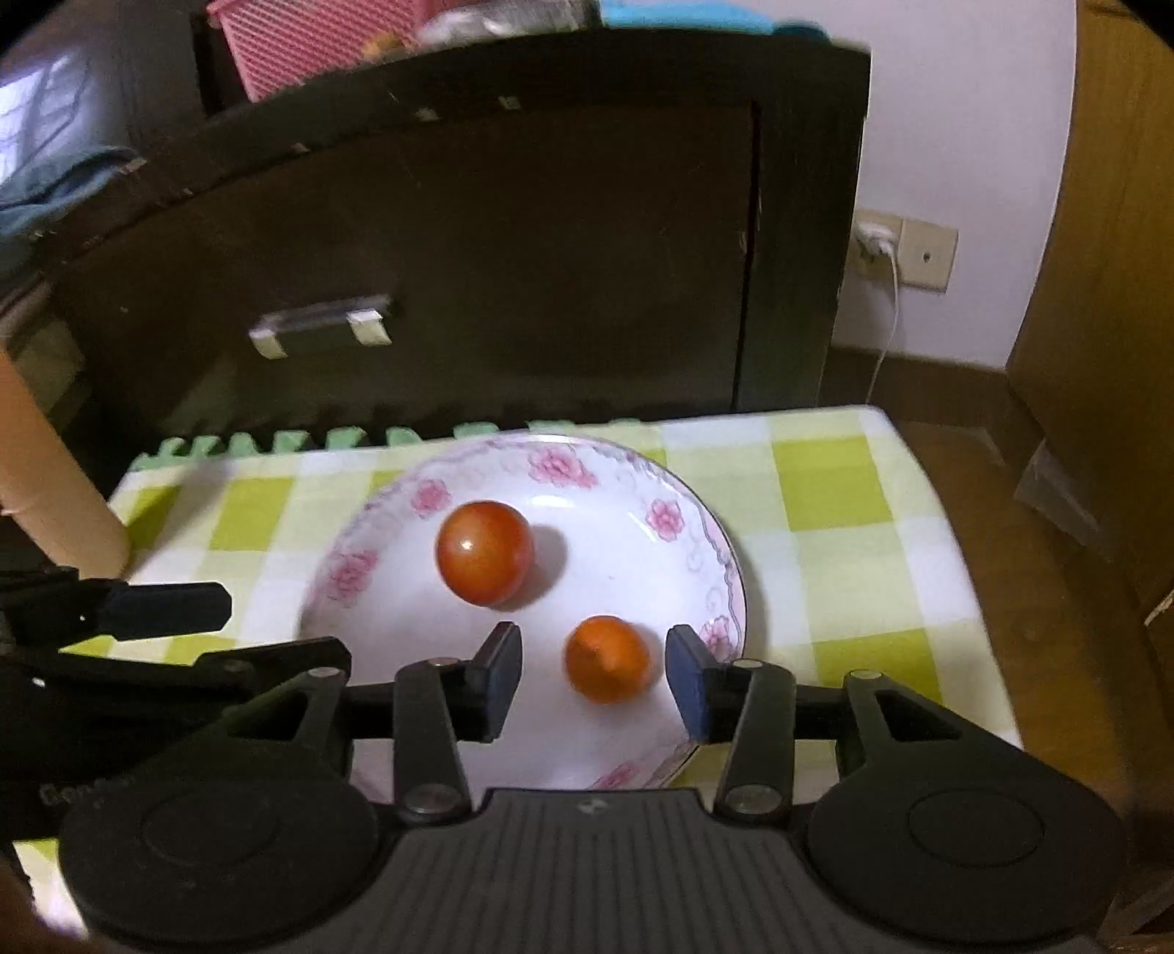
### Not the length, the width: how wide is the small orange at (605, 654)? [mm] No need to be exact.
30 mm

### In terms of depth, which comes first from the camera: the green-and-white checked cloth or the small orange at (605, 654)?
the small orange

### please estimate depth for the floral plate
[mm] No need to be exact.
242 mm

